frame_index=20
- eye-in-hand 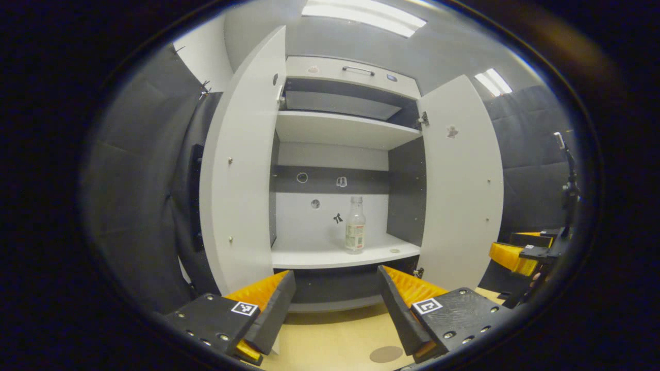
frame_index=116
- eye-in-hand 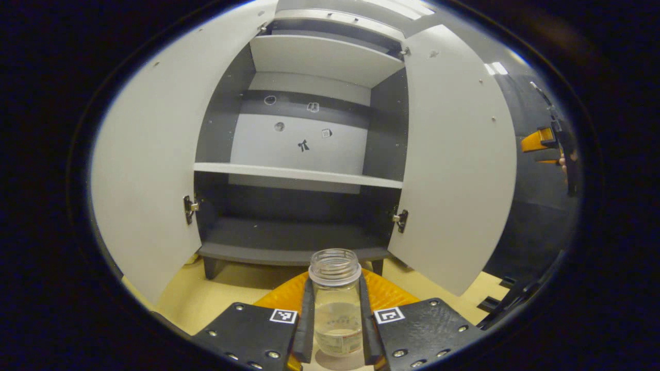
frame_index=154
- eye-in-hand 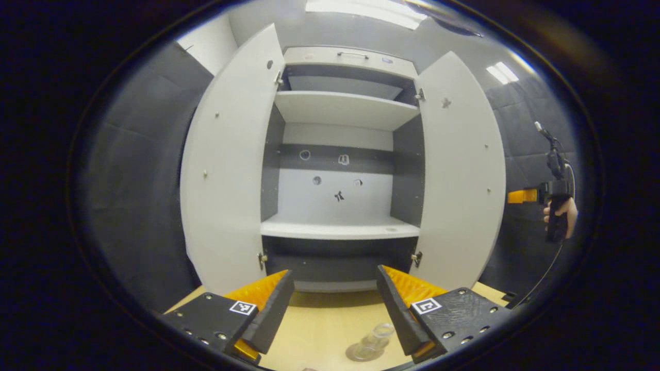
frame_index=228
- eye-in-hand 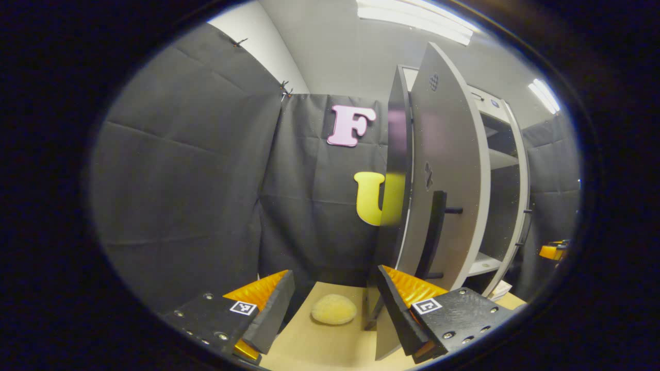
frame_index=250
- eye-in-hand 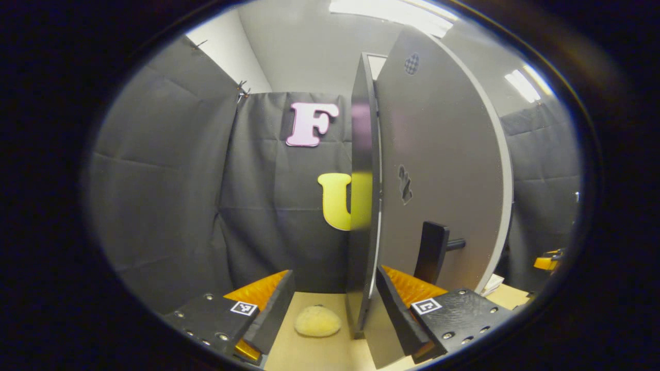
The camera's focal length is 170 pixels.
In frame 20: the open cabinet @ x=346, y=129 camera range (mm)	525
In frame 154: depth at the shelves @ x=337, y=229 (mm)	503
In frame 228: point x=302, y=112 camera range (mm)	1006
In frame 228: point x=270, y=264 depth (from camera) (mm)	828
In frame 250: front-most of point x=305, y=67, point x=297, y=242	point x=297, y=242
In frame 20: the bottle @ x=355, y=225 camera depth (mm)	496
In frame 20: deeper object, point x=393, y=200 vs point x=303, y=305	point x=393, y=200
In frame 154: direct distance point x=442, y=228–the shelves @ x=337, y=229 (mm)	315
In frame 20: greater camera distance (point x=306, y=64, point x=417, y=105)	point x=417, y=105
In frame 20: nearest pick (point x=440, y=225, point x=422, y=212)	point x=440, y=225
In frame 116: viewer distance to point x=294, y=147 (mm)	579
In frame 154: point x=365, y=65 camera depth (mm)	421
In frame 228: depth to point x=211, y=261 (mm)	503
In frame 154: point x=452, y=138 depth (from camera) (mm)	321
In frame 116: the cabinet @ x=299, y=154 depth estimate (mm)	590
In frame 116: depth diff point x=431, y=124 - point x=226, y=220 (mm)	-152
